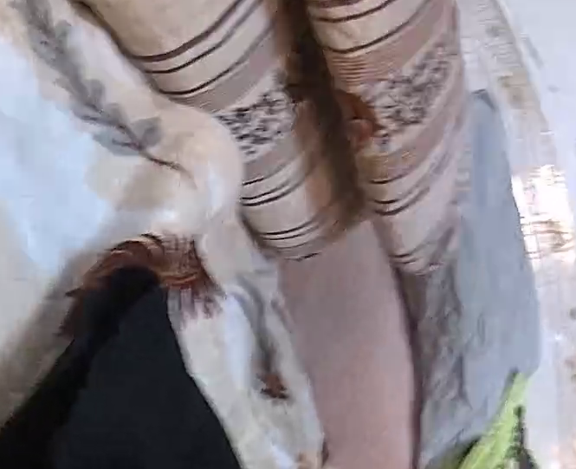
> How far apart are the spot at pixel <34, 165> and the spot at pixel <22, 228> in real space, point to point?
0.033 m
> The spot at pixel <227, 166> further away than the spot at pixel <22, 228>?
yes
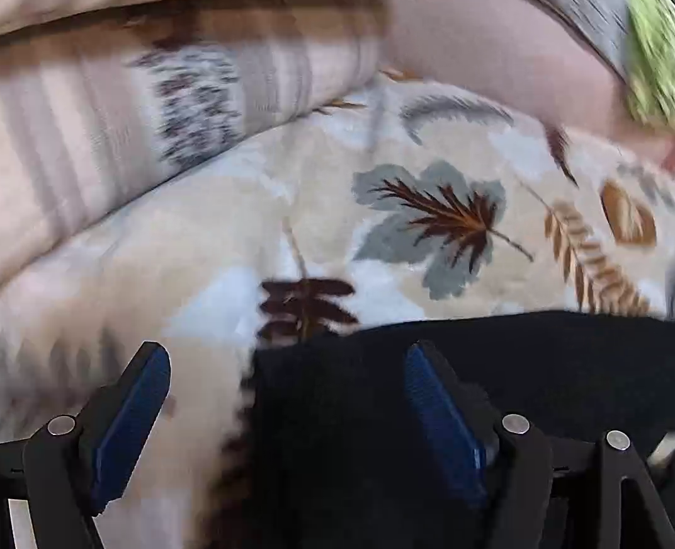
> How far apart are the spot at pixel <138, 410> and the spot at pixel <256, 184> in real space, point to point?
0.159 m
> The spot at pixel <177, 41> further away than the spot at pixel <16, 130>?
yes
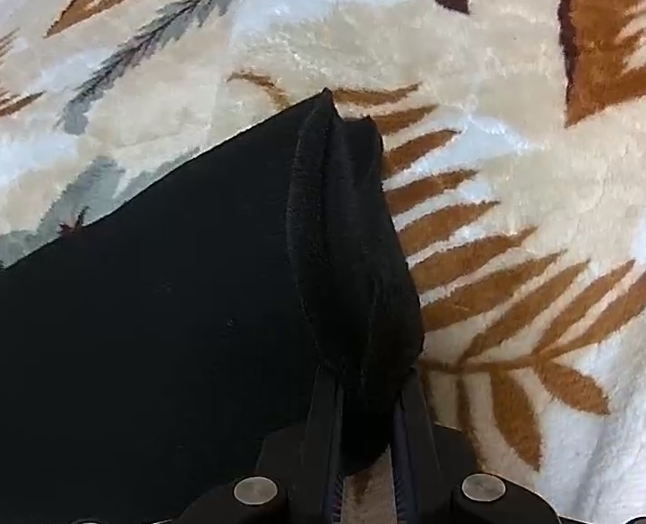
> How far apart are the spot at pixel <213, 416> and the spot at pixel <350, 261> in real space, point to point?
0.059 m
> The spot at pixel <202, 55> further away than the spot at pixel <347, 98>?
yes
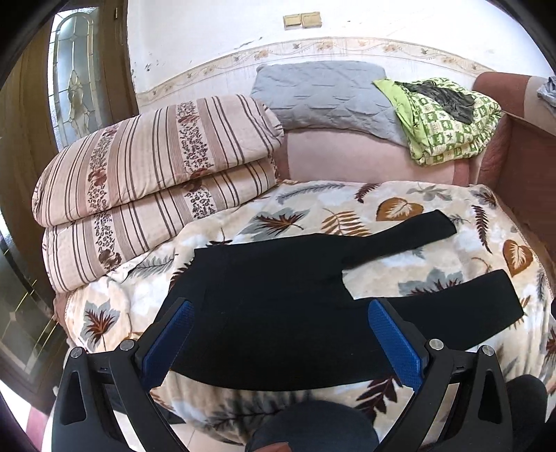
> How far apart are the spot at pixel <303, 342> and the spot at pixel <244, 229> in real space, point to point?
0.299 m
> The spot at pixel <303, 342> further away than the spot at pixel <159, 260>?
no
